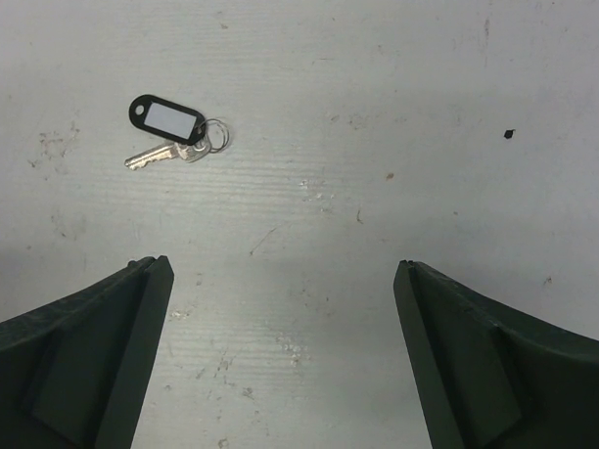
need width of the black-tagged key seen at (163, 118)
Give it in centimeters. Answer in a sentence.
To grasp the black-tagged key seen at (163, 118), the gripper must open about 2.1 cm.
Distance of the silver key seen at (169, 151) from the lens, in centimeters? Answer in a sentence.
The distance between the lens and the silver key seen at (169, 151) is 25.2 cm.
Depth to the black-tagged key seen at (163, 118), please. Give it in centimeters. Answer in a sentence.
The estimated depth of the black-tagged key seen at (163, 118) from the camera is 25.1 cm.
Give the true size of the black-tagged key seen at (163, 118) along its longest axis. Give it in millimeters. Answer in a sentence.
The actual length of the black-tagged key seen at (163, 118) is close to 49 mm.
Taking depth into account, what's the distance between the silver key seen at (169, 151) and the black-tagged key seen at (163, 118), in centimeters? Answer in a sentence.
The 3D distance between the silver key seen at (169, 151) and the black-tagged key seen at (163, 118) comes to 1.9 cm.
